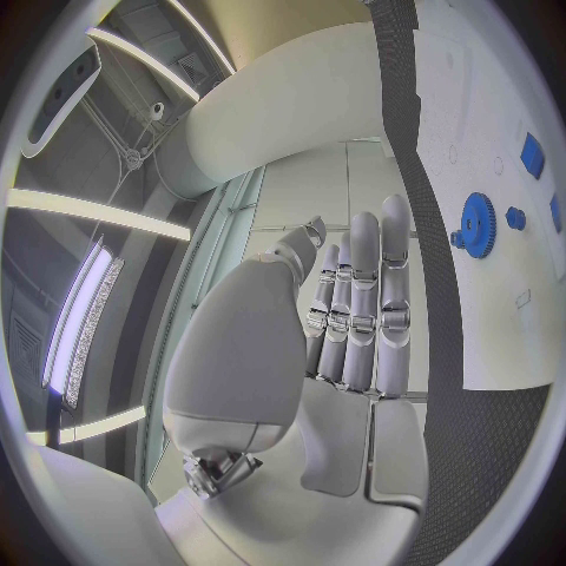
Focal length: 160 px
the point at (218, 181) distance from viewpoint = 1.42 m
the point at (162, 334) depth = 1.34 m
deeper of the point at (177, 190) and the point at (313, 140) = The point at (177, 190)
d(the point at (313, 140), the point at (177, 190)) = 1.51 m
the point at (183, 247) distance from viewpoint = 1.54 m
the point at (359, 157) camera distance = 1.22 m
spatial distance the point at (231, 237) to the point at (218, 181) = 0.56 m
